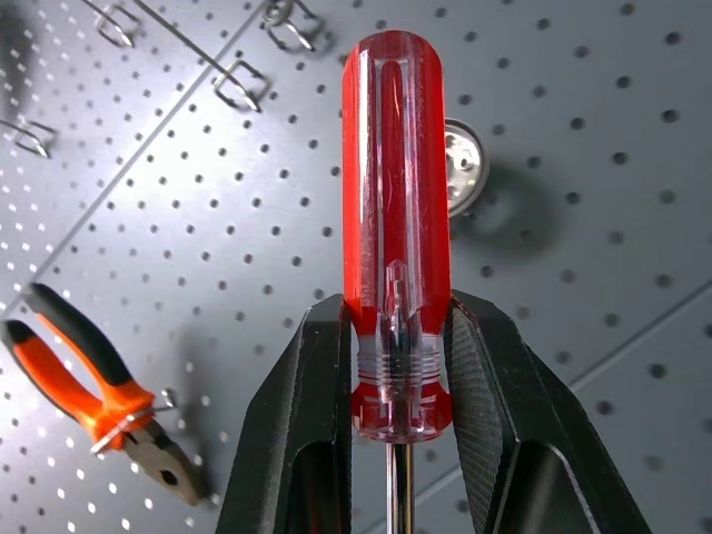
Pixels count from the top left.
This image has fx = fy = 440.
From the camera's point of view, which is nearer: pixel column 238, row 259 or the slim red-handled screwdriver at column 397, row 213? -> That's the slim red-handled screwdriver at column 397, row 213.
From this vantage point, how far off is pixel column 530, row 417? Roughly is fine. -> The depth is 62 mm.
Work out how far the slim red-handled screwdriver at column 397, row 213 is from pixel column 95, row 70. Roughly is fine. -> Somewhere around 354 mm.
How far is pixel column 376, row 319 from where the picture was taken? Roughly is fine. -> 93 mm from the camera.
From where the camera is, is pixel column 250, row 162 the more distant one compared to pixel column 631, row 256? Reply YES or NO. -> YES
